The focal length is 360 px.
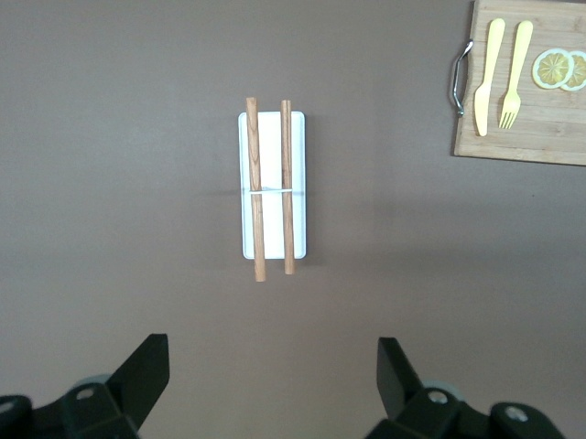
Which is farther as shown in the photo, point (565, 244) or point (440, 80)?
point (565, 244)

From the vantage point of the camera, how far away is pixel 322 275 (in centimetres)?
61.4

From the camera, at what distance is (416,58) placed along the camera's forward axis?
1.847 feet

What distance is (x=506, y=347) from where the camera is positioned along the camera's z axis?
63.3 centimetres

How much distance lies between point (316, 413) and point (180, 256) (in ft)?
1.247

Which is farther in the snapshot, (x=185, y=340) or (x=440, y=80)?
(x=185, y=340)

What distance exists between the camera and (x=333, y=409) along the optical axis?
0.650 metres

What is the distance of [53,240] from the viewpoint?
0.603 meters

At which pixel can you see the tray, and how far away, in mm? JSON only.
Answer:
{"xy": [272, 238], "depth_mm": 582}

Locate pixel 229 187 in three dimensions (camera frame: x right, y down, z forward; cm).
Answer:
(-11.1, -6.1, 59.2)

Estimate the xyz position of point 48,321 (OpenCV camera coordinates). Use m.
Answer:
(-0.438, 0.174, 0.624)

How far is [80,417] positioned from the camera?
94mm

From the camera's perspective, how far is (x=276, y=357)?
63.6cm

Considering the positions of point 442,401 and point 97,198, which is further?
point 97,198

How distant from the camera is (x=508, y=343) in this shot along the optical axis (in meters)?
0.632

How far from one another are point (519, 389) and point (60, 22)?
3.282 feet

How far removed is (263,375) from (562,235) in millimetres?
578

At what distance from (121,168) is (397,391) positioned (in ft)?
1.931
